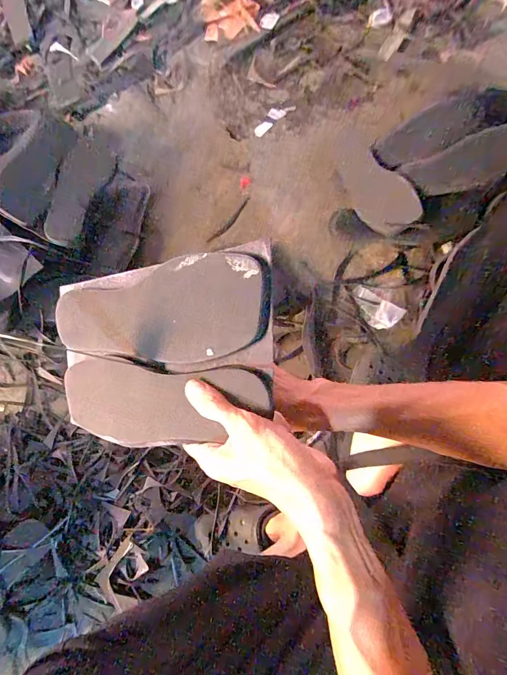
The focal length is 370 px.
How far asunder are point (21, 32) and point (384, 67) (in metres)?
0.939

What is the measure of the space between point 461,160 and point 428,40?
1.822 feet

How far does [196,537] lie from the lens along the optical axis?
0.555m

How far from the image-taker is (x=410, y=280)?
0.853m

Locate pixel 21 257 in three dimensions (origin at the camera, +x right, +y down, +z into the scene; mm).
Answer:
(-447, -143, 682)

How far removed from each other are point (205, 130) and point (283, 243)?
13.61 inches

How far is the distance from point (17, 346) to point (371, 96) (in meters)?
1.075

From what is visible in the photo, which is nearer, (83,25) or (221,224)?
(221,224)

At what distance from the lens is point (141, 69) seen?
1031 mm

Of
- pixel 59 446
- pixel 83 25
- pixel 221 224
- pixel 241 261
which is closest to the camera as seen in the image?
pixel 241 261

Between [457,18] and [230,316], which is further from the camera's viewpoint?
[457,18]

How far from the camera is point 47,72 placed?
38.74 inches

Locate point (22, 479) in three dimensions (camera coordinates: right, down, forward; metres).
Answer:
(-0.407, 0.252, 0.555)

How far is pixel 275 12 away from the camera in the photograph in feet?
3.747

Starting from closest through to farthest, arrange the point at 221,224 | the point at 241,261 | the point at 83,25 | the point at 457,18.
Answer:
the point at 241,261, the point at 221,224, the point at 83,25, the point at 457,18

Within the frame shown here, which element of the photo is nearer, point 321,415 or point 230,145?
point 321,415

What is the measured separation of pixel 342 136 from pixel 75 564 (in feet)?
3.507

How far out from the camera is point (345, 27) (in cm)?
119.3

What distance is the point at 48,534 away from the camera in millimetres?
512

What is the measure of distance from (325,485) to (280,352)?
19.01 inches

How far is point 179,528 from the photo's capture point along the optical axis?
56.1 centimetres

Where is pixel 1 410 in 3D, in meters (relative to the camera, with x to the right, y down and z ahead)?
(-0.487, 0.144, 0.626)

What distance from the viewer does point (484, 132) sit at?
0.871m
